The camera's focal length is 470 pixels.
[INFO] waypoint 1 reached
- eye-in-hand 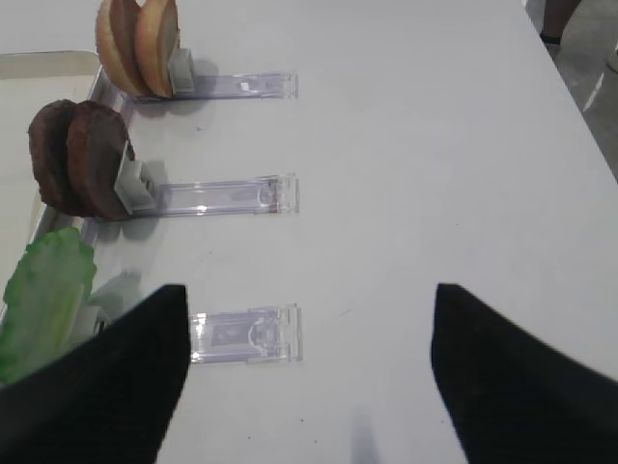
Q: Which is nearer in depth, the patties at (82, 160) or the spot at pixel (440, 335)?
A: the spot at pixel (440, 335)
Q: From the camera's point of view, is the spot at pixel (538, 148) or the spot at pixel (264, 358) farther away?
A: the spot at pixel (538, 148)
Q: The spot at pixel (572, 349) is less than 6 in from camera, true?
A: no
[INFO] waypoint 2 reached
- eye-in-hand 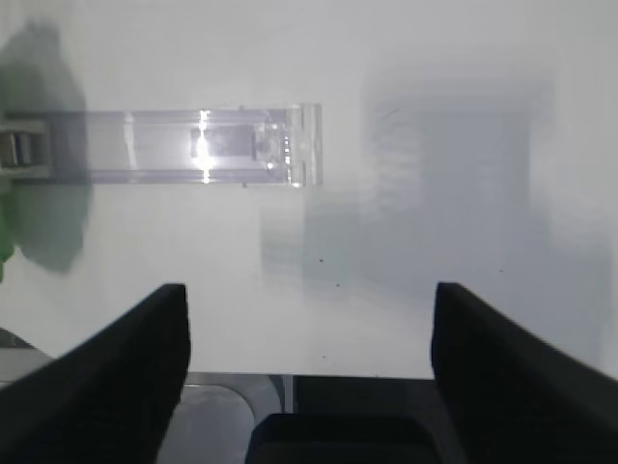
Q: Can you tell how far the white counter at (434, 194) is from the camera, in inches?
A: 8.9 in
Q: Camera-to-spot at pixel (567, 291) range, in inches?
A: 9.2 in
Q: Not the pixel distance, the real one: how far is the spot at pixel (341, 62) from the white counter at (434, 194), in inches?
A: 3.0 in
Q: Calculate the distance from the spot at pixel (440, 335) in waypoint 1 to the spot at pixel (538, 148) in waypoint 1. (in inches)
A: 14.6 in
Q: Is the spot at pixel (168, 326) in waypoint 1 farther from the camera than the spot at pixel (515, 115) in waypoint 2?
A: no
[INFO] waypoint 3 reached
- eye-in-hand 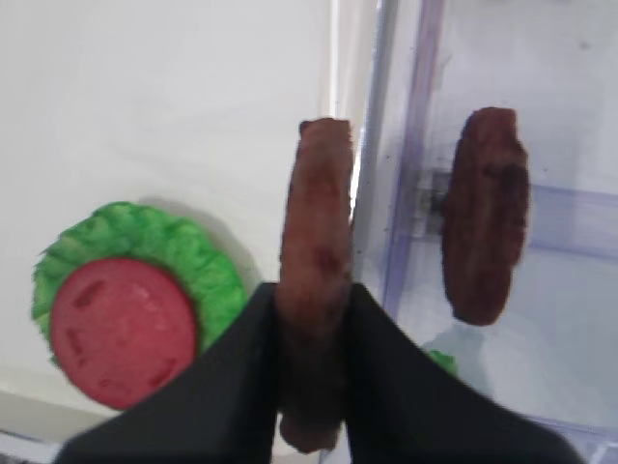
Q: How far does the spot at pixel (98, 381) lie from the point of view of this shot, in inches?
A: 10.1 in
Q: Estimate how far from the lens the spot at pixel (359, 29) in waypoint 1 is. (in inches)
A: 21.8 in
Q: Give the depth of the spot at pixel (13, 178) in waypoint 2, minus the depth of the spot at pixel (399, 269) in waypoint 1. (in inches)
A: -5.2 in
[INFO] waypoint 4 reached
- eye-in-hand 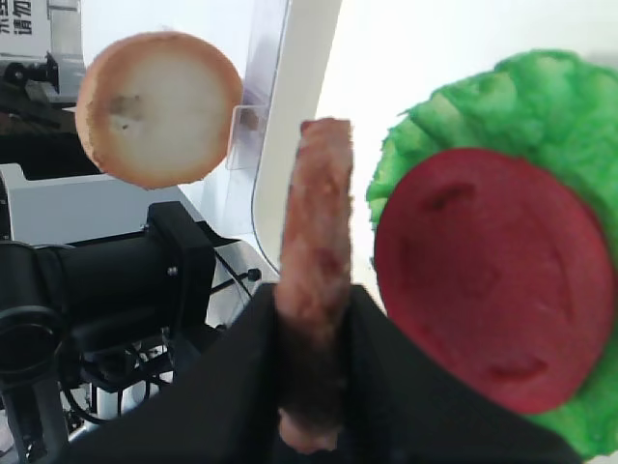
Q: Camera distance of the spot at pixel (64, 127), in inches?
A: 39.9 in
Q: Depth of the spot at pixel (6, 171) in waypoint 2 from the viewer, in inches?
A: 7.7 in
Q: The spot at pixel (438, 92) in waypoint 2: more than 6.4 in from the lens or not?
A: yes
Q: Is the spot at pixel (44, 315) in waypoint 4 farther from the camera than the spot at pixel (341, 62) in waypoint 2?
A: yes
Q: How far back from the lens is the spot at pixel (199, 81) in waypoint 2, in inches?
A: 8.8 in
